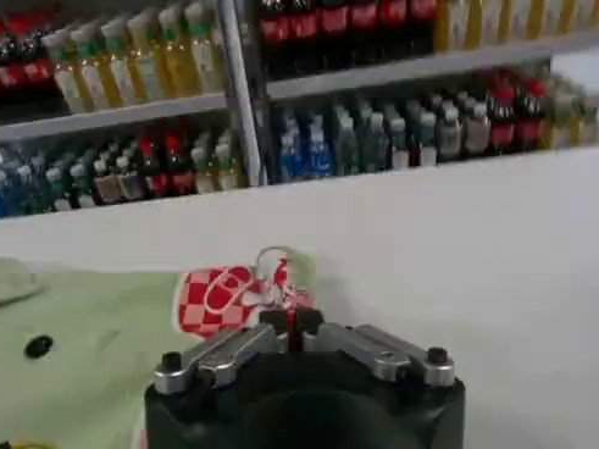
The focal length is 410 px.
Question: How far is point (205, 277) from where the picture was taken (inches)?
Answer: Looks like 10.1in.

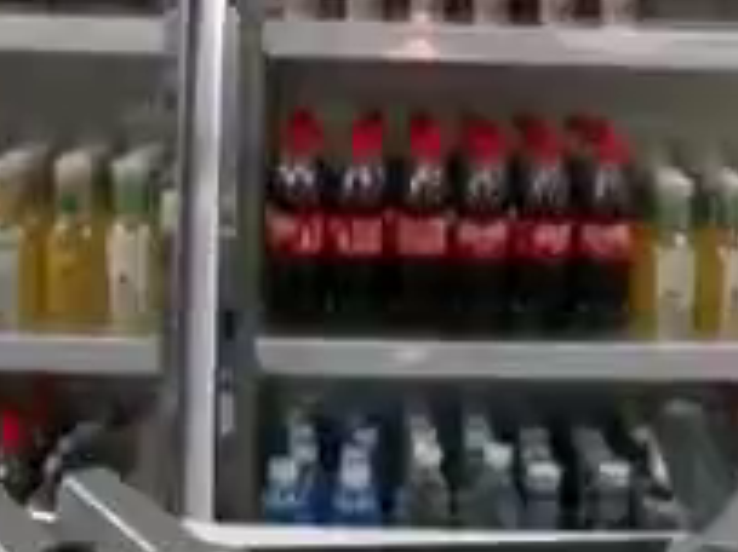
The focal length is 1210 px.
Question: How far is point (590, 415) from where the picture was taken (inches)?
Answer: Looks like 63.2in.

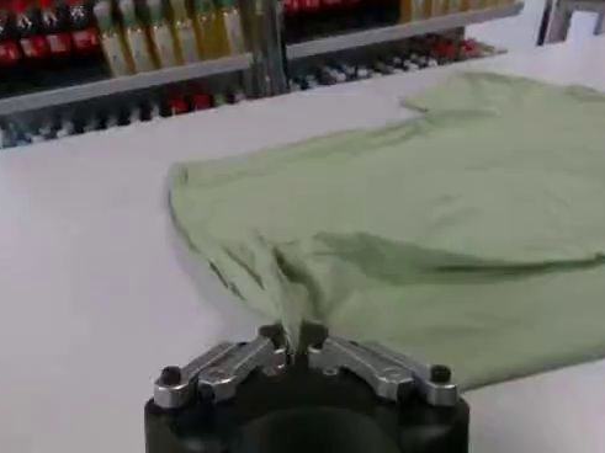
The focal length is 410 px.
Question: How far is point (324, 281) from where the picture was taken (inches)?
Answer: Looks like 10.7in.

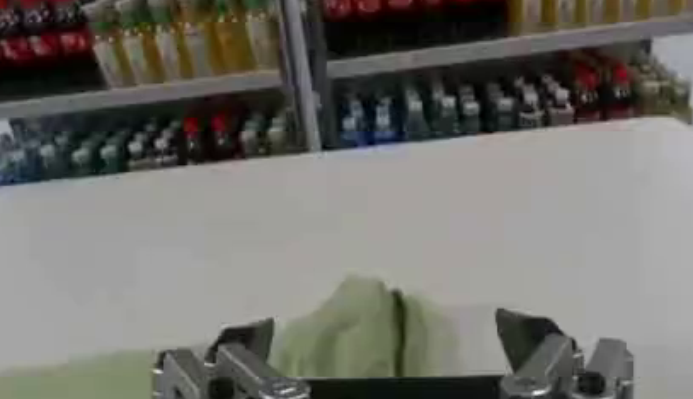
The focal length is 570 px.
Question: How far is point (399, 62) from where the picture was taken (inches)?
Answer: Looks like 51.5in.

